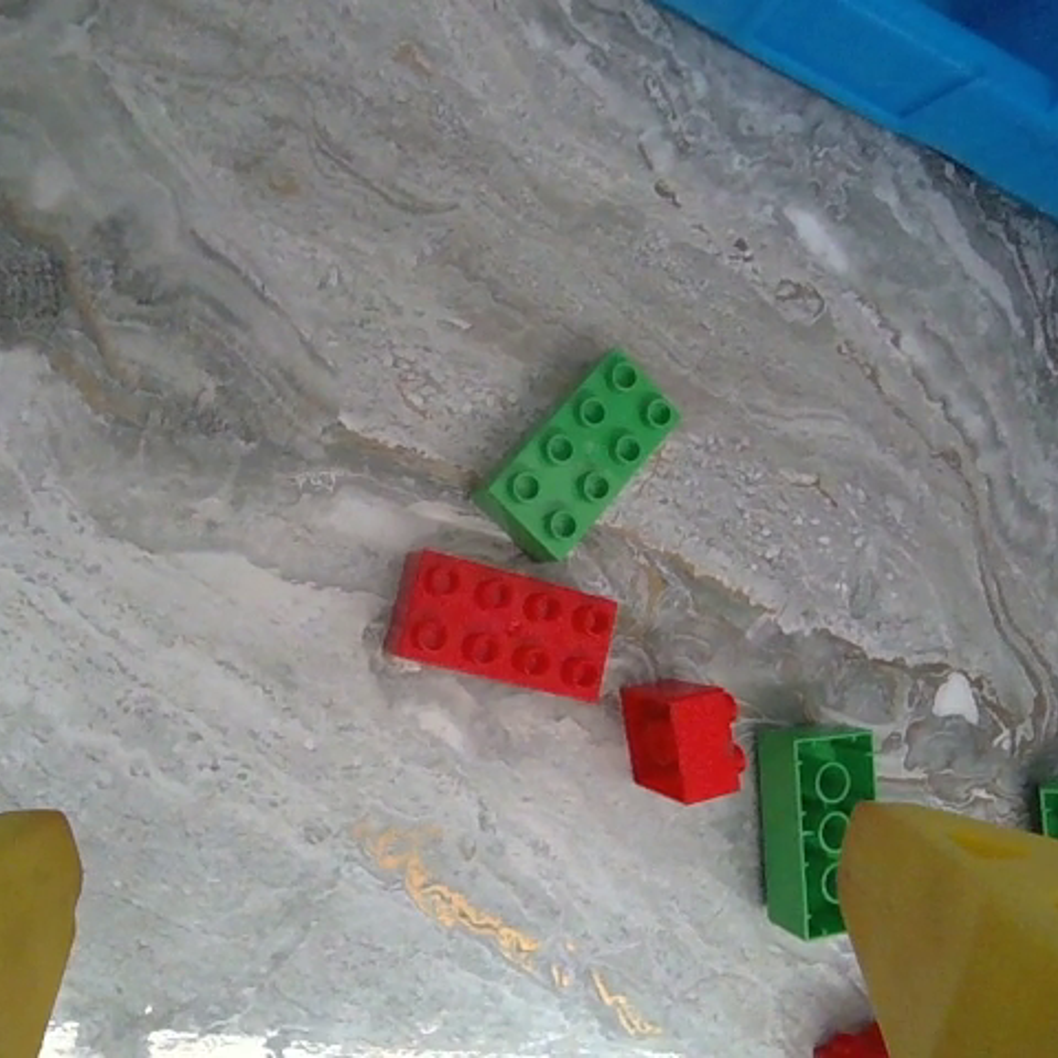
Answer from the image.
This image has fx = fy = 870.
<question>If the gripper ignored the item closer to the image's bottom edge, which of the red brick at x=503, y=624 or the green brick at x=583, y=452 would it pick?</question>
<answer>The green brick</answer>
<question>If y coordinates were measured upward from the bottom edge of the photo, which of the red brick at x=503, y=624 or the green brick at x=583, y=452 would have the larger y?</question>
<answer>The green brick</answer>
